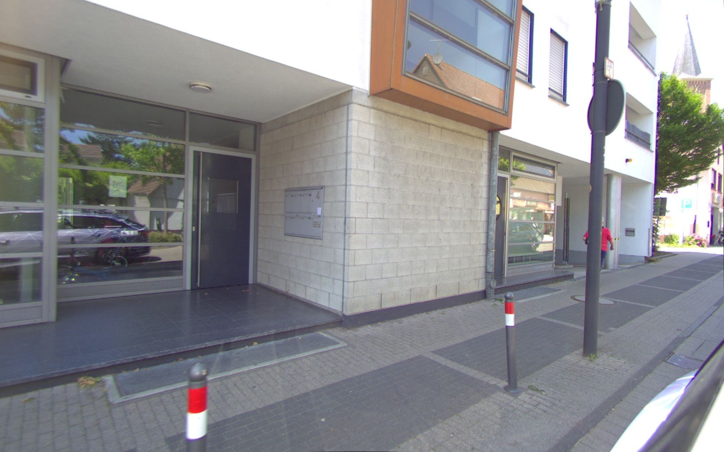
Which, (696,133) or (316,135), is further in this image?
(696,133)

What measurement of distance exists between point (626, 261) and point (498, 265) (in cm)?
991

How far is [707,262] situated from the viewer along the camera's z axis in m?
14.1

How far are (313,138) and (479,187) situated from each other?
3074 mm

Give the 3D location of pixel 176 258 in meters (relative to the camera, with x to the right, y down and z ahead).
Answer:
(-2.88, 0.56, 5.97)

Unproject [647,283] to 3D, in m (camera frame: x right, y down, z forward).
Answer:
(7.13, 1.47, 9.19)

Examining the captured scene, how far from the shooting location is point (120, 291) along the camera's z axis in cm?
546

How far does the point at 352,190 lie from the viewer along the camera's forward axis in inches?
188

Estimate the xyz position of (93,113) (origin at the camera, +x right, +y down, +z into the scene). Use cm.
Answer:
(-460, -182, 652)

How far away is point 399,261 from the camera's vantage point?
5345mm

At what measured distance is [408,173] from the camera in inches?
213

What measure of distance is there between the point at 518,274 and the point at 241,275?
20.4ft

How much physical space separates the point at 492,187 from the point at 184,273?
5.43 m

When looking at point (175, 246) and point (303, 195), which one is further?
point (175, 246)

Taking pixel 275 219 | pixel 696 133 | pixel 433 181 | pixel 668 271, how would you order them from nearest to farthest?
1. pixel 433 181
2. pixel 275 219
3. pixel 668 271
4. pixel 696 133

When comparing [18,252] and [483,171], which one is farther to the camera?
[483,171]

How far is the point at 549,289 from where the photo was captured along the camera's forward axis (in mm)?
7844

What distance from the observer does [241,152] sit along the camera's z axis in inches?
259

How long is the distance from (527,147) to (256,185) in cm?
607

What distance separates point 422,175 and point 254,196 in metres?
3.06

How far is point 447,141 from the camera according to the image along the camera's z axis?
598 centimetres

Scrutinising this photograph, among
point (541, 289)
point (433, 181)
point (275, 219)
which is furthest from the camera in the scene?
point (541, 289)

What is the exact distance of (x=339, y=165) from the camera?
16.3ft
